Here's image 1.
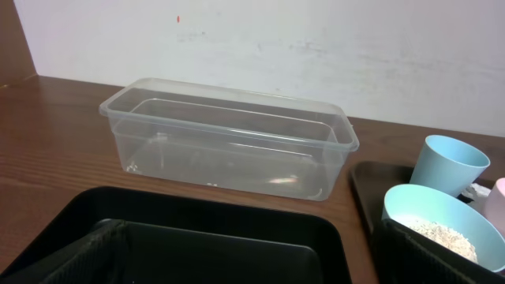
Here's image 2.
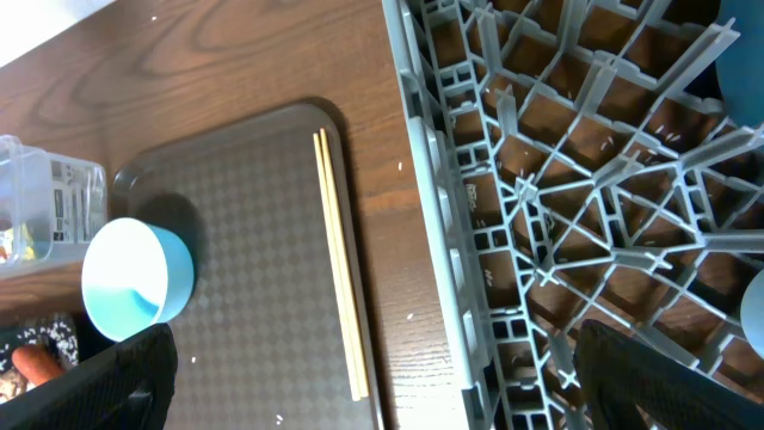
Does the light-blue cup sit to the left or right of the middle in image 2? left
